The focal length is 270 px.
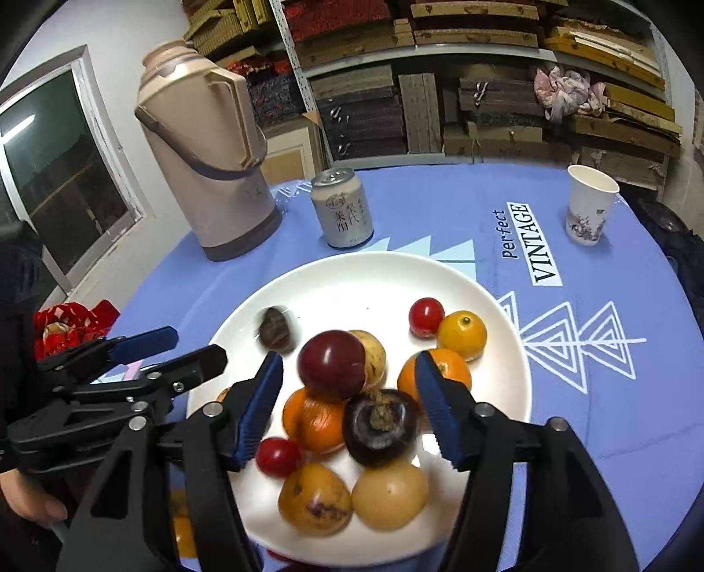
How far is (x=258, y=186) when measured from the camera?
0.389 m

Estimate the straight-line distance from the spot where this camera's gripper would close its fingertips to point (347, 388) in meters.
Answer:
0.018

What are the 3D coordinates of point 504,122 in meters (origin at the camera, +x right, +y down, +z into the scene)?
(0.668, -0.712, 0.841)

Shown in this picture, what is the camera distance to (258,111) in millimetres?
1203

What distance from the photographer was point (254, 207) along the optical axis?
1.280 ft

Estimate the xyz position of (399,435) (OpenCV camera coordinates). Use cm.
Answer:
(2.7, 7.5, 12.3)

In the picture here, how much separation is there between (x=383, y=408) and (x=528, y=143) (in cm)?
125.2

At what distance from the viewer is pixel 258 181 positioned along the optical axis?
1.275ft

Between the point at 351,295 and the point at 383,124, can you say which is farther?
the point at 383,124

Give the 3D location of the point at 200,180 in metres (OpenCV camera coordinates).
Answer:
(-0.206, -0.153, 0.316)

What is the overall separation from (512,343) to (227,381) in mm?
232

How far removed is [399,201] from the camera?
393mm

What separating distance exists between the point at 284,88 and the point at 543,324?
1.471 meters

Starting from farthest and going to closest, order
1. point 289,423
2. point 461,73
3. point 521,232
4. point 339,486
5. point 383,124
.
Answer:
1. point 383,124
2. point 461,73
3. point 521,232
4. point 289,423
5. point 339,486

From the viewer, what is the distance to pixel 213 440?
0.060 meters

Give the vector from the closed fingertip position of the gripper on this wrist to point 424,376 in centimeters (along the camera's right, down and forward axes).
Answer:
(2.9, -0.2, -3.0)

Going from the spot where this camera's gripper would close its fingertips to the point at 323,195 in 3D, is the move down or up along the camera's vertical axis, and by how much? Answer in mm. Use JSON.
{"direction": "up", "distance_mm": 144}

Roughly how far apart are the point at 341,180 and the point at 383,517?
0.306m

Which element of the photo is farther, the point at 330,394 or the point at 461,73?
the point at 461,73

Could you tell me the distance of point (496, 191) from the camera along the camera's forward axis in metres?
0.356

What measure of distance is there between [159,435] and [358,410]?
101 millimetres

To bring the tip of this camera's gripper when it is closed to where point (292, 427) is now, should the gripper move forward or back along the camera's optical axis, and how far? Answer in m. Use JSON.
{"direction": "forward", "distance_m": 0.021}

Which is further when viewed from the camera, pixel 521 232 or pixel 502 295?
pixel 521 232

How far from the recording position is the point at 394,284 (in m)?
0.248

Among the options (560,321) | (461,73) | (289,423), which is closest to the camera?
(289,423)

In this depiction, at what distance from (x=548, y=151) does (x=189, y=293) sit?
4.447 ft

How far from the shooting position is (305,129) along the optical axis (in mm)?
1091
